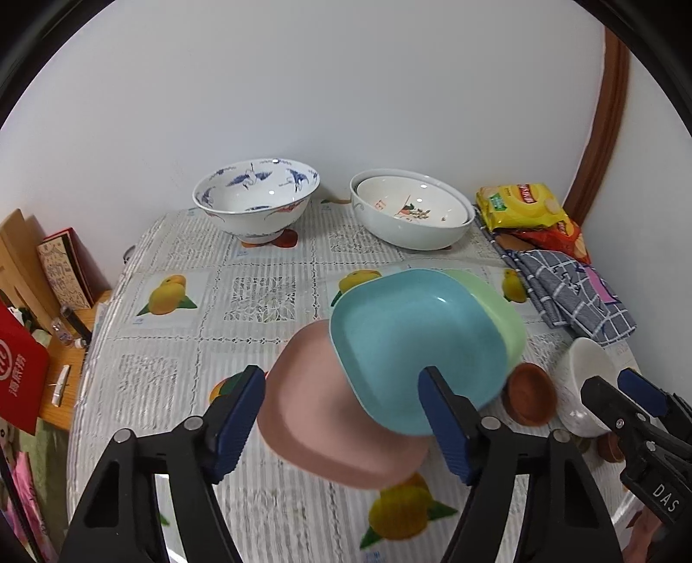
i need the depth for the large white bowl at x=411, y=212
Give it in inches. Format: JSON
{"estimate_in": 17.0}

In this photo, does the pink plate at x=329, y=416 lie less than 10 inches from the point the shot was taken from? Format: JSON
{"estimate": true}

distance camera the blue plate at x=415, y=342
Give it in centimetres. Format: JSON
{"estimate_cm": 23.1}

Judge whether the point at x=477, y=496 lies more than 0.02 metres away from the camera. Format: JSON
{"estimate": true}

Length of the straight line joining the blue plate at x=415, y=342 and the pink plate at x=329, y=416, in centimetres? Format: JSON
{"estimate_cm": 10.0}

